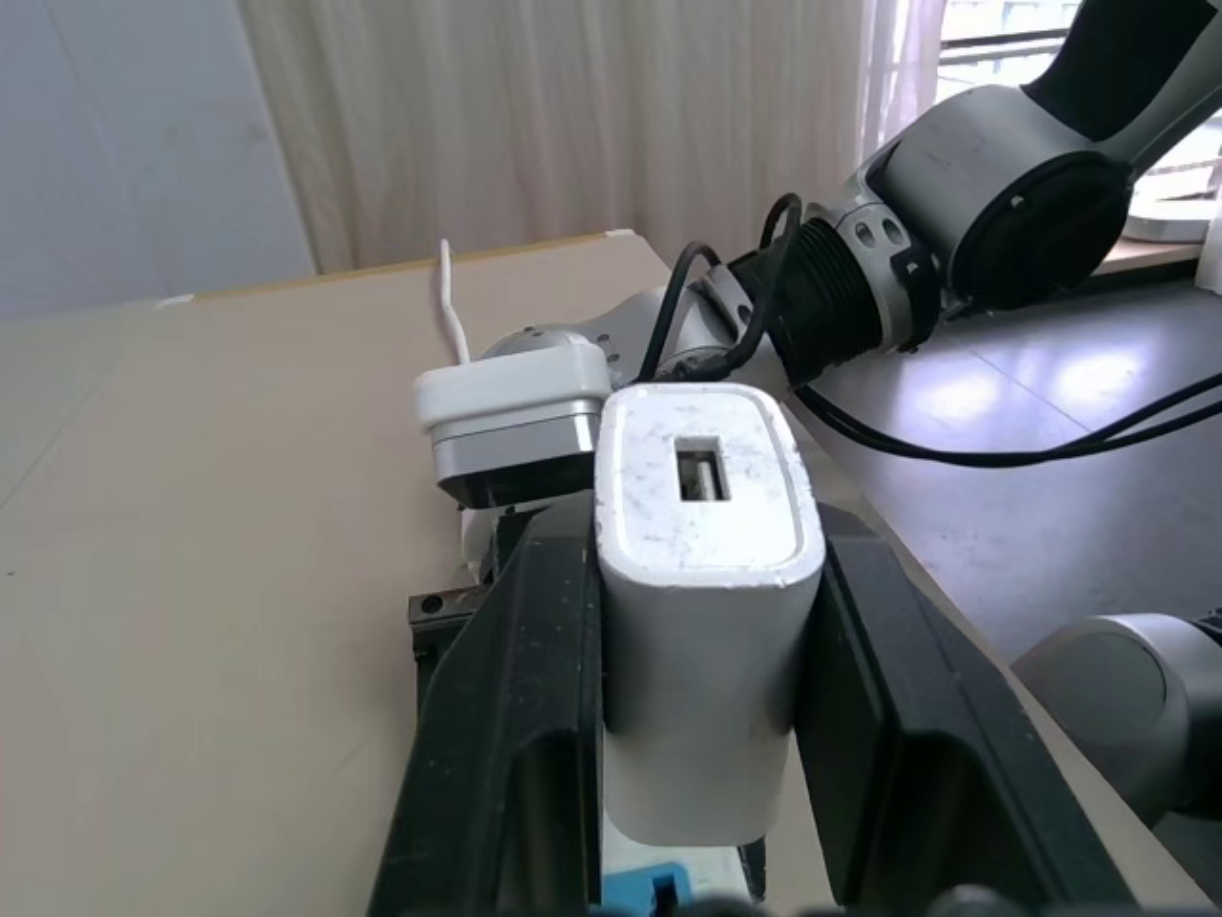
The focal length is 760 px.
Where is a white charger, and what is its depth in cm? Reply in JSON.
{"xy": [701, 602], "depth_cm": 7.2}
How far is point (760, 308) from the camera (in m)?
0.261
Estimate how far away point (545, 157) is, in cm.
119.9
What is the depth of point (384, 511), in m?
0.348
